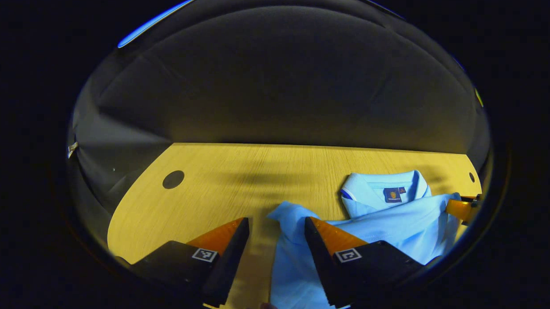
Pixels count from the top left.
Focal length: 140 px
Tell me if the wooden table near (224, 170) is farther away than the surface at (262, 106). yes
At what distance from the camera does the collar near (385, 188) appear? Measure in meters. ~0.160 m
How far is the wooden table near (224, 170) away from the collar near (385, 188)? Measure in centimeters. ~26.4 cm
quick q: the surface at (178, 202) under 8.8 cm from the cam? no
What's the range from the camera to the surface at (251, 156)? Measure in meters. ~0.257 m
